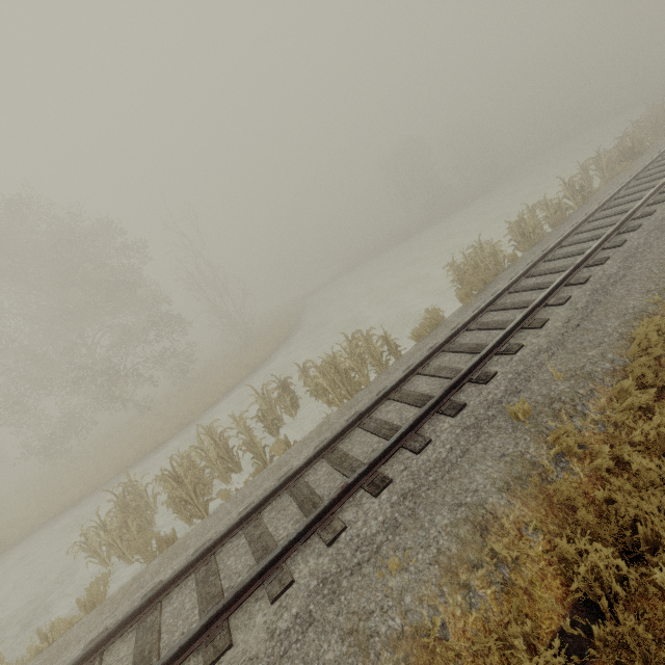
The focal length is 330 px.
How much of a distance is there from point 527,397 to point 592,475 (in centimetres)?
155

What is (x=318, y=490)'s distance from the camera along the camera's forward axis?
6113 mm

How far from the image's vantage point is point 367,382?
9727 mm

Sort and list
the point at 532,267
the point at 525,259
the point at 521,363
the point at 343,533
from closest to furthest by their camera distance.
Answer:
the point at 343,533
the point at 521,363
the point at 532,267
the point at 525,259

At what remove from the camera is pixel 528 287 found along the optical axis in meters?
9.17

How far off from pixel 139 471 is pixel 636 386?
59.1 ft

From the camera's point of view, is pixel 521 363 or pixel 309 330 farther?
pixel 309 330

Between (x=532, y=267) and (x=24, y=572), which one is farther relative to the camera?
(x=24, y=572)

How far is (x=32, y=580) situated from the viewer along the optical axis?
1121 centimetres

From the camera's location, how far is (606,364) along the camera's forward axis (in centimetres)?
552

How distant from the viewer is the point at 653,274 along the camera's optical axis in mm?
7078

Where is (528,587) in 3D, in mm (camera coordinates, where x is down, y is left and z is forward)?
(2817, -2163, 3672)

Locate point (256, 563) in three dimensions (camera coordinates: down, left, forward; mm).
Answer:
(3688, 1218, 5305)

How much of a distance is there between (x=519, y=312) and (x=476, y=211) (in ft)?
107

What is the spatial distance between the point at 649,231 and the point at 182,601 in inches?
517

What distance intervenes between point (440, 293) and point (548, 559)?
540 inches

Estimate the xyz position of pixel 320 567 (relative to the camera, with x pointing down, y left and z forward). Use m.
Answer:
(3.27, 0.17, 4.61)

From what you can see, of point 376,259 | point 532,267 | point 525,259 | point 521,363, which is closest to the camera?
point 521,363

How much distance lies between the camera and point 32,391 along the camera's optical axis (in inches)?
832

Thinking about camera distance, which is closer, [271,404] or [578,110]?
[271,404]
